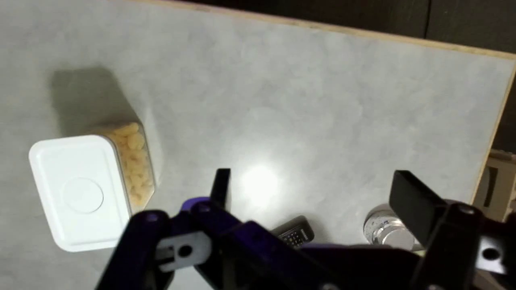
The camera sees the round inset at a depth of thirty-nine centimetres.
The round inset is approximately five centimetres in width.
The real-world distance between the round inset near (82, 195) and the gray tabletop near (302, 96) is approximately thirty-eight centimetres.
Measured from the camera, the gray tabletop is fifty-three centimetres away.
